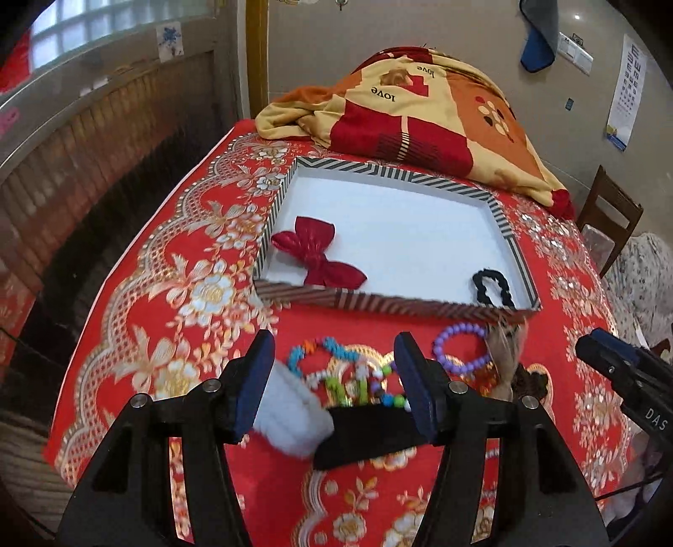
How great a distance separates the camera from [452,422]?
0.06m

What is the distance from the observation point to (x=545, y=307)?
0.28 meters

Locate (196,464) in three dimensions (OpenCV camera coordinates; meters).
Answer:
(-0.033, 0.046, 0.044)

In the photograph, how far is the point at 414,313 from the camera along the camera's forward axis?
9.89 inches

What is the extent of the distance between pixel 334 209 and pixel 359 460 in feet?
0.95

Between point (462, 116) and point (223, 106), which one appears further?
point (223, 106)

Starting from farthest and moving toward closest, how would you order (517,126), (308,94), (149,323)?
(517,126) → (308,94) → (149,323)

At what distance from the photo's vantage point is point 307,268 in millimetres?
280

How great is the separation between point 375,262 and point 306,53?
0.74m

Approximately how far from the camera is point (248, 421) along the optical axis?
0.07m

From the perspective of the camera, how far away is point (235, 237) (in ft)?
0.99

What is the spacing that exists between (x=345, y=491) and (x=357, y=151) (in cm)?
48.5

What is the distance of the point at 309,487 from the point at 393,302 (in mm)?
181

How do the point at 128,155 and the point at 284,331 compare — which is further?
the point at 128,155

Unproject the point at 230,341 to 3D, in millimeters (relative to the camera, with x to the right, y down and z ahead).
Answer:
(-96, 62, 226)

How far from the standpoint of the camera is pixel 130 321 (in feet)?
0.72

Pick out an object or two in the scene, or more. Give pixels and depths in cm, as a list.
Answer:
- tray [379, 301]: 23.4 cm
- blanket [421, 110]: 44.0 cm

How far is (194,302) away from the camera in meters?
0.24
